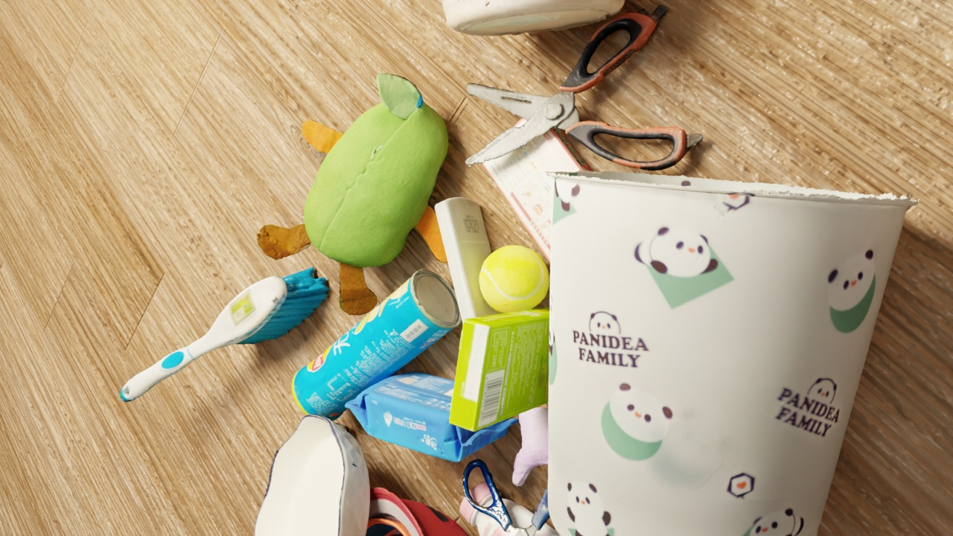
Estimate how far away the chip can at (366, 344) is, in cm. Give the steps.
Edge pixels: (298, 406), (450, 286)
True size across the view ≈ 20.8 cm
Apparent size = sqrt((450 - 298)^2 + (406 - 286)^2) = 194 px
Focal length ≈ 680 px
Distance = focal length * true size / apparent size = 680 * 20.8 / 194 = 72.9 cm
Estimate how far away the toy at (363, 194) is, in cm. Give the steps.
Edge pixels: (377, 75), (376, 305)
True size across the view ≈ 24.3 cm
Apparent size = sqrt((377 - 376)^2 + (305 - 75)^2) = 230 px
Distance = focal length * true size / apparent size = 680 * 24.3 / 230 = 71.8 cm
